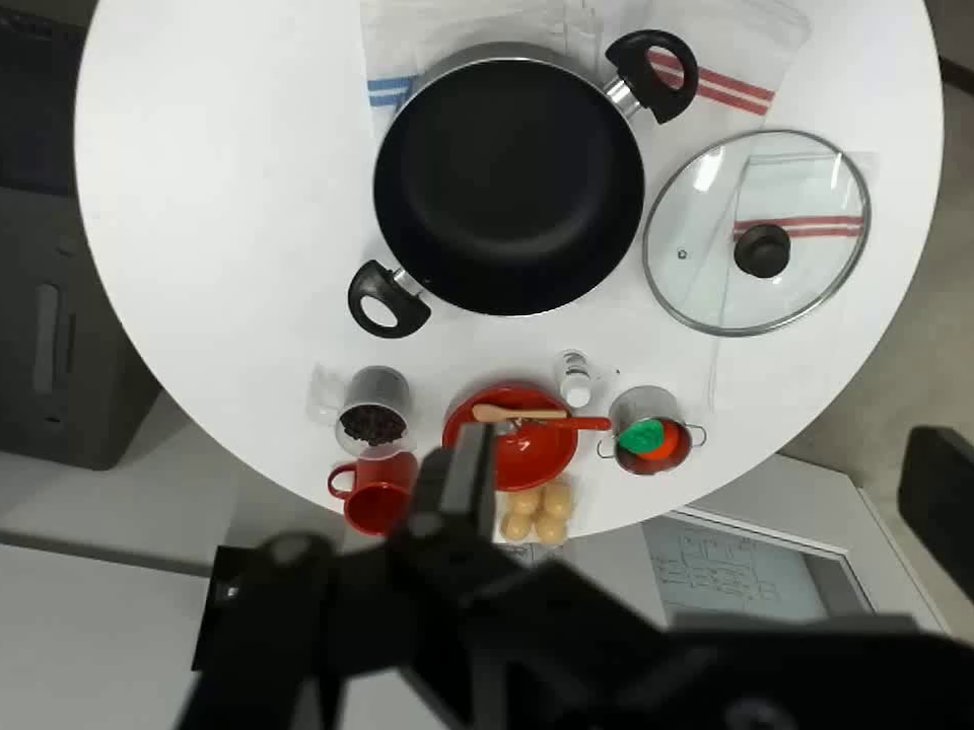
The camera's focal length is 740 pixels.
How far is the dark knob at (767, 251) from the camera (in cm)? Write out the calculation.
Real size ≈ 5.9 cm
Opposite edges: (734, 251), (789, 251)
Apparent size = 789 - 734 = 55 px
Depth = focal length · real size / apparent size = 740 · 5.9 / 55 = 79.4 cm
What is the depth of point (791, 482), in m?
2.108
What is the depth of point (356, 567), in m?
0.112
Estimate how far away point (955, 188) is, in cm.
177.2
